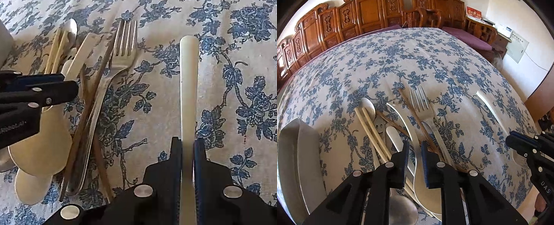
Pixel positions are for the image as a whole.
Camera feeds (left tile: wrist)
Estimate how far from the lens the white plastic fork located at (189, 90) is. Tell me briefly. Somewhere near 13.5 centimetres.
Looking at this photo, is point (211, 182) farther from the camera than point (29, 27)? no
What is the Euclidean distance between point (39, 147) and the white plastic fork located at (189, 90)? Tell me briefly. I get 11.5 centimetres.
